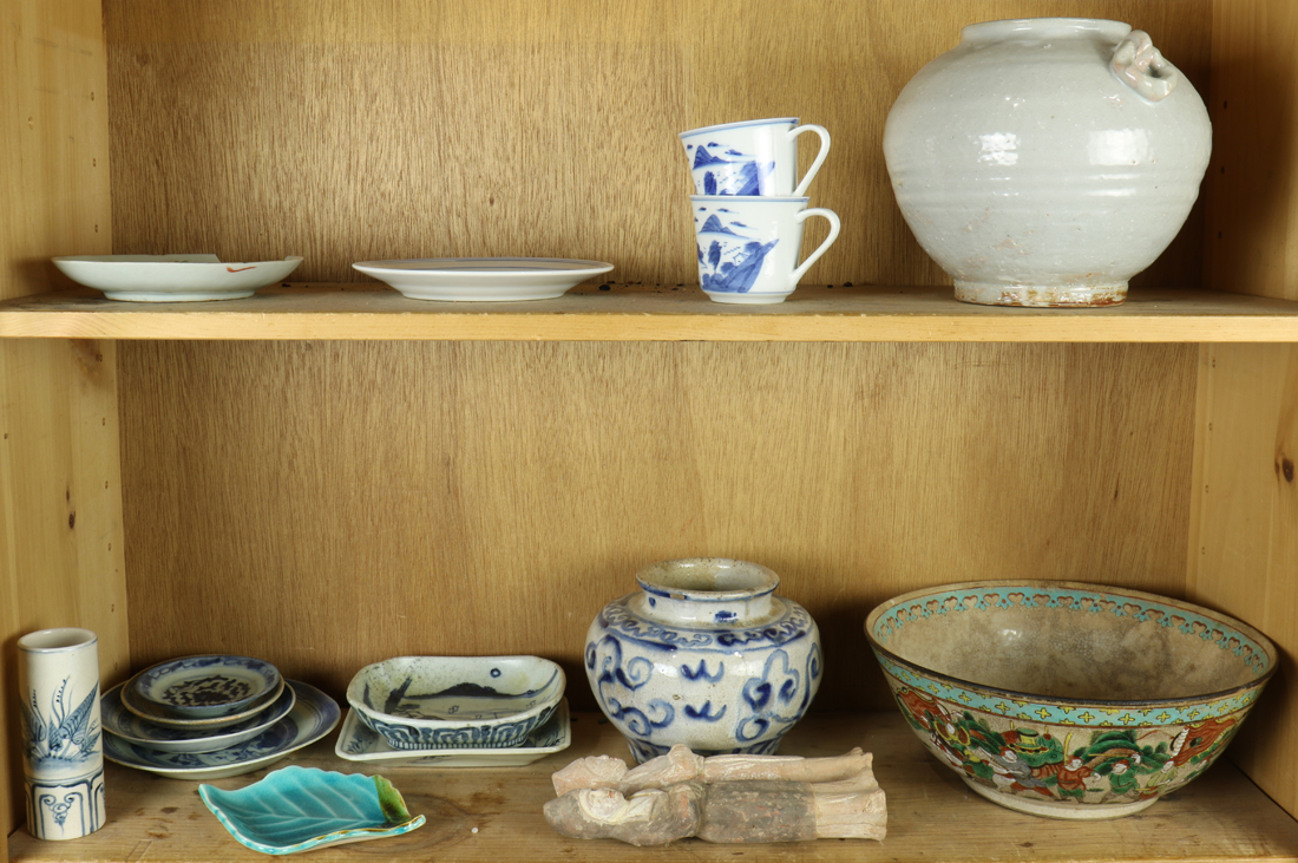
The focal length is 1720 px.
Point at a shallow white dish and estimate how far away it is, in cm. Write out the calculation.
Location: (484, 276)
Edges: (358, 269), (611, 266)
Size in the image = sqrt((611 - 358)^2 + (269 - 266)^2) = 253 px
Real size ≈ 18.3 cm
Distance from the camera = focal length * real size / size in the image = 1720 * 18.3 / 253 = 124.4 cm
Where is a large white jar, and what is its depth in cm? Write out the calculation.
Location: (1048, 158)
Edges: (895, 190), (1208, 128)
Size in the image = sqrt((1208 - 895)^2 + (190 - 128)^2) = 319 px
Real size ≈ 22.4 cm
Distance from the camera = focal length * real size / size in the image = 1720 * 22.4 / 319 = 120.8 cm
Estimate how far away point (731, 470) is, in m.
1.448
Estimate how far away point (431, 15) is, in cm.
138.7
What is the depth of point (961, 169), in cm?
120.3
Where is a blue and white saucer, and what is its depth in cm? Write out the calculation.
Location: (238, 756)
Edges: (106, 758), (340, 714)
Size in the image = sqrt((340 - 106)^2 + (758 - 714)^2) = 238 px
Real size ≈ 18.6 cm
Distance from the camera = focal length * real size / size in the image = 1720 * 18.6 / 238 = 134.4 cm
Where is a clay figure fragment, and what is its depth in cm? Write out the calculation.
Location: (719, 799)
Edges: (545, 805), (885, 799)
Size in the image = sqrt((885 - 545)^2 + (805 - 799)^2) = 340 px
Real size ≈ 24.6 cm
Distance from the camera = focal length * real size / size in the image = 1720 * 24.6 / 340 = 124.4 cm
